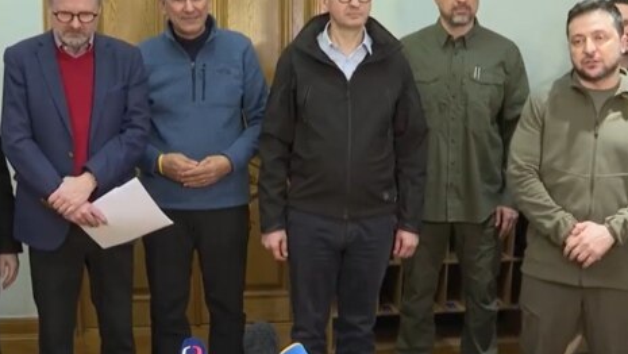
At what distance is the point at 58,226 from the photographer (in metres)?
2.43

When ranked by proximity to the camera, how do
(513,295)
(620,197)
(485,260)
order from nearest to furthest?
1. (620,197)
2. (485,260)
3. (513,295)

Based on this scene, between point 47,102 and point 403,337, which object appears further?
point 403,337

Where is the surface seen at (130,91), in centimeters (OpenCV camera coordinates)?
(-58, -27, 248)

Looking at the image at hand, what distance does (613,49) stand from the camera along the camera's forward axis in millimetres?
2282

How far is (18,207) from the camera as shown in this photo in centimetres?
248

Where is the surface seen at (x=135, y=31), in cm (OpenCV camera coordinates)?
(-80, -65, 352)

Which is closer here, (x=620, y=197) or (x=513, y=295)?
(x=620, y=197)

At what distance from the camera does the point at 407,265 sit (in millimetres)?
3094

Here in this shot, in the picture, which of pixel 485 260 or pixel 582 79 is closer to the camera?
pixel 582 79

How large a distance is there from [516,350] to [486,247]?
0.79m

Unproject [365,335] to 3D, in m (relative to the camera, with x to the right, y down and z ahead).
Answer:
(0.17, 0.53, 2.65)

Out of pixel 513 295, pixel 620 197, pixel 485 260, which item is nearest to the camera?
pixel 620 197

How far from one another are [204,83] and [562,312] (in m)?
1.34

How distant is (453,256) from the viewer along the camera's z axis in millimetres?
3643

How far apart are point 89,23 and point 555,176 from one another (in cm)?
148

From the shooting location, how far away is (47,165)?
2.34 meters

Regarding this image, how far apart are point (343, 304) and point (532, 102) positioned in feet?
2.94

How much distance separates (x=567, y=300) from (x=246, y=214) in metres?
1.07

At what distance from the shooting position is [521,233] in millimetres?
3676

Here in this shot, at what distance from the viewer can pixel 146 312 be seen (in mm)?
3732

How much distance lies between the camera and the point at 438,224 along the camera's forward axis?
2987 mm

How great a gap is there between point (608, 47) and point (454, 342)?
5.72 ft
